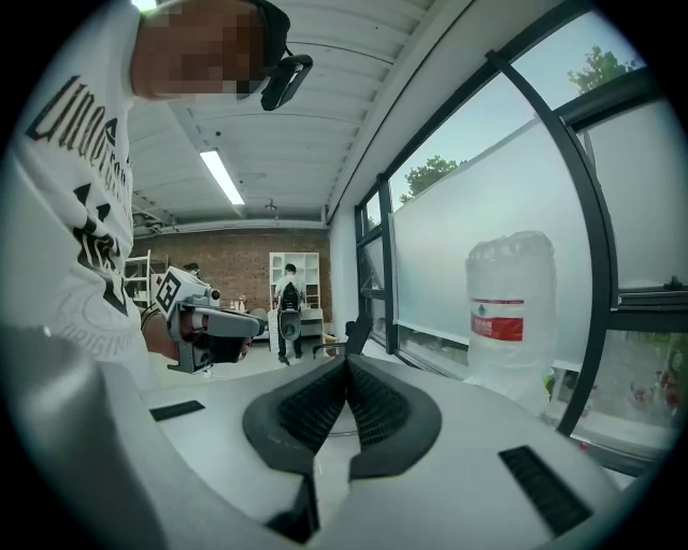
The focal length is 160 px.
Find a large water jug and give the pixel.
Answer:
(511, 313)

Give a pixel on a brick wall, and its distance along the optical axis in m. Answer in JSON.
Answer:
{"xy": [231, 259], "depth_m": 3.060}

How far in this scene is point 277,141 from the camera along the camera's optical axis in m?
1.491

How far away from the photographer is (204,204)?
2.394m

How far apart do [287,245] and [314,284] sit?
41.30 inches

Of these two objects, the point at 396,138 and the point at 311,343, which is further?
the point at 311,343

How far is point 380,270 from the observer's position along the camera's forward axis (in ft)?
7.269

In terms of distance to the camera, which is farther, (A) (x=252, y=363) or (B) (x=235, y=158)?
(A) (x=252, y=363)

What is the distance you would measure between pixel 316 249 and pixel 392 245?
214.9 cm

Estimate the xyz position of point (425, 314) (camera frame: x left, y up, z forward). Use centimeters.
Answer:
(-71.6, -34.4, 137.7)

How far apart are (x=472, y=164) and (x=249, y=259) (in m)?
3.788

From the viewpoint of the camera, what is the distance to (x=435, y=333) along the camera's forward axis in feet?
4.034

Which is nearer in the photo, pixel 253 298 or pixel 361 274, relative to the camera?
pixel 361 274

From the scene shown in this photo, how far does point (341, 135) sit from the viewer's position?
152.1cm

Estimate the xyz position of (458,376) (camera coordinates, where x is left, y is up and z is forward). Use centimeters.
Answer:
(-91.9, -82.3, 105.3)

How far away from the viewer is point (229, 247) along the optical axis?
10.028ft

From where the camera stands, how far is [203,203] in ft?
7.754

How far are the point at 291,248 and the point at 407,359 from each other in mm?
3037

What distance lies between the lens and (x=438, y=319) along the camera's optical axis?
1.229 m
